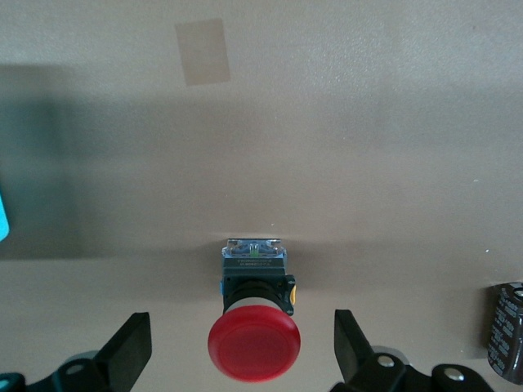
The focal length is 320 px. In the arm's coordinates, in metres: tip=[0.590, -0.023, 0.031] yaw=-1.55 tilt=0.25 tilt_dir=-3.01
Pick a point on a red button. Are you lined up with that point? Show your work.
Red button: pixel (254, 345)
Where the gripper would land: (244, 319)
Gap right in the picture ≈ 0.006 m
Gap up in the picture ≈ 0.007 m (measured parallel to the ground, though from here the point appears below the landing spot)
Picture right, in the arm's axes = (cos(yaw), sin(yaw)) = (cos(-1.55), sin(-1.55)) = (0.021, -1.000)
Picture up, in the arm's axes = (-sin(yaw), cos(yaw)) = (1.000, 0.021)
Move = gap right × picture right + gap up × picture up = 0.006 × (0.021, -1.000) + 0.007 × (1.000, 0.021) = (0.007, -0.006) m
New position = tip + move = (0.590, -0.023) + (0.007, -0.006) = (0.597, -0.029) m
Length of the move = √(0.007² + (-0.006)²) = 0.009 m
Lined up (within 0.02 m)? 0.009 < 0.02, so yes
